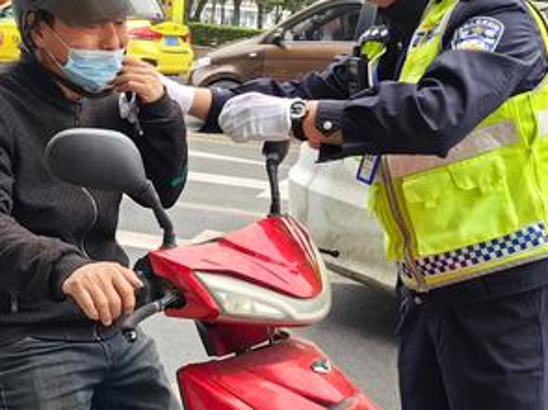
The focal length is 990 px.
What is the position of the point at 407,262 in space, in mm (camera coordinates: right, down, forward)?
(292, 125, 2174)

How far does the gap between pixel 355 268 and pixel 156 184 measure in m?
2.52

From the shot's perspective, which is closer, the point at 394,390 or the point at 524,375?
the point at 524,375

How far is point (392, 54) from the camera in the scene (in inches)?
88.1

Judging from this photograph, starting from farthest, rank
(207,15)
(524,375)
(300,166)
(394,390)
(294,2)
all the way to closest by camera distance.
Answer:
(207,15) > (294,2) > (300,166) > (394,390) > (524,375)

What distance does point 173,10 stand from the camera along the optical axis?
19.6m

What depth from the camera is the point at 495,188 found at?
2009 mm

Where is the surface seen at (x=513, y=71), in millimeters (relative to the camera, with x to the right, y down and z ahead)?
(456, -255, 1873)

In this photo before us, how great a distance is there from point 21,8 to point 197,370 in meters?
0.77

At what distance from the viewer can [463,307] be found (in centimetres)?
210

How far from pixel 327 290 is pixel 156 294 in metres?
0.30

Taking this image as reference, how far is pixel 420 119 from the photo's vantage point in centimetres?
178

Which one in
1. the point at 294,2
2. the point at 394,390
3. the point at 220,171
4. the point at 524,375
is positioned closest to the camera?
the point at 524,375

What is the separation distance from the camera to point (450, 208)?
2.03 meters

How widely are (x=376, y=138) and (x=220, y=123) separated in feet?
1.22

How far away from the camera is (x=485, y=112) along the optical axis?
1.84 m

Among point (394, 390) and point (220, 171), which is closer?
point (394, 390)

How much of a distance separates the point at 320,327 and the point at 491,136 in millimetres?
2972

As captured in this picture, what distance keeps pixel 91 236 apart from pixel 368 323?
307cm

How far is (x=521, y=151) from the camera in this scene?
2.01 m

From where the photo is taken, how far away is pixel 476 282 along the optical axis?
6.76 feet

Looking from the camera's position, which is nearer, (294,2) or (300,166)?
(300,166)

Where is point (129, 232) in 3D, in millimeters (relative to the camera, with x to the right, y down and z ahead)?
(-895, 170, 6123)
